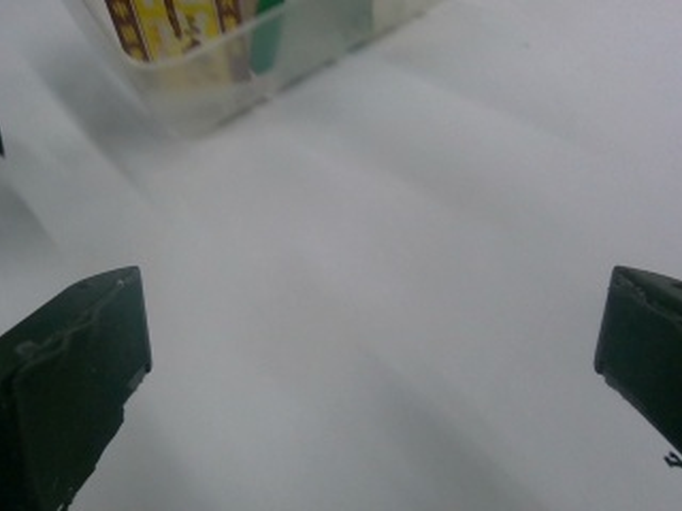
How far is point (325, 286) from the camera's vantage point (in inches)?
7.63

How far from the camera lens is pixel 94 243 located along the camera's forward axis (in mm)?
216

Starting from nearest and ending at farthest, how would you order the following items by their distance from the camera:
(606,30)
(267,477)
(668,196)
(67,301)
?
(67,301) < (267,477) < (668,196) < (606,30)

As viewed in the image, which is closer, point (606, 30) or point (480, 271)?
point (480, 271)

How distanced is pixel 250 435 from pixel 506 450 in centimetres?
8.7

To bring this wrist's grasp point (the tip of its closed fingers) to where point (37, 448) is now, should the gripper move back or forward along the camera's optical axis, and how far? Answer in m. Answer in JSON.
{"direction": "back", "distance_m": 0.055}

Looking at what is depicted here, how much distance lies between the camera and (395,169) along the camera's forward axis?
22.8 centimetres

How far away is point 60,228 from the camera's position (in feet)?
0.730

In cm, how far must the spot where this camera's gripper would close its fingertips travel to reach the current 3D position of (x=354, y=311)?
7.4

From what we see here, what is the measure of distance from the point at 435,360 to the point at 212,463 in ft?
0.285

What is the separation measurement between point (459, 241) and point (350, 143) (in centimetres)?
8.0

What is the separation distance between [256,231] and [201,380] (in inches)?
2.80

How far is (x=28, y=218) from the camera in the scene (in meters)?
0.228

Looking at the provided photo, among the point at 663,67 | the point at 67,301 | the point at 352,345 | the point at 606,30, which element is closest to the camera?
the point at 67,301

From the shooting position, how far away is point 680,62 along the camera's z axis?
0.256 metres

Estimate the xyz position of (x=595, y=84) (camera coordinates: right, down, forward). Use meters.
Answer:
(0.138, -0.093, 0.252)

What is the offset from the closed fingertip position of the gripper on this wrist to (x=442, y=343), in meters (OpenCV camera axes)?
(0.032, 0.027, 0.063)

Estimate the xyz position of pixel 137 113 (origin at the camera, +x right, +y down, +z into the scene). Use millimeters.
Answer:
(-119, -83, 268)

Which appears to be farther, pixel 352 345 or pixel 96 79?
pixel 96 79

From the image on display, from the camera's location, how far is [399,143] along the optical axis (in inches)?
9.35

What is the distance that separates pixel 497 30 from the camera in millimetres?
287

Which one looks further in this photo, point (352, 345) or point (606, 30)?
point (606, 30)

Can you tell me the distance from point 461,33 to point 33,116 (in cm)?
26.8

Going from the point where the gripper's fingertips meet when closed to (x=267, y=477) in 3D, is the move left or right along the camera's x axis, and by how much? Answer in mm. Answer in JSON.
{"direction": "left", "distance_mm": 31}

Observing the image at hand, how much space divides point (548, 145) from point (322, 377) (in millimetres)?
157

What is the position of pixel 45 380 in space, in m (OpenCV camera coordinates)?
(-0.038, 0.016, 0.059)

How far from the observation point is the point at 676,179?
20.9cm
